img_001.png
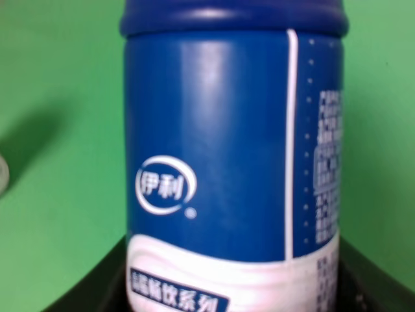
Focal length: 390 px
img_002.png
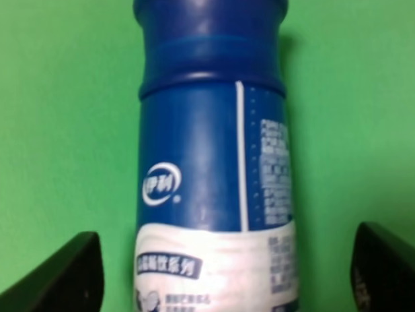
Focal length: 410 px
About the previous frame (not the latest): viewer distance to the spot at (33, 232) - 0.296 m
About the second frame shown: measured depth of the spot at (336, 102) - 0.162 m
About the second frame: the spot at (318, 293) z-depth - 0.151 m
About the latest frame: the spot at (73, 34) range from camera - 0.154 m
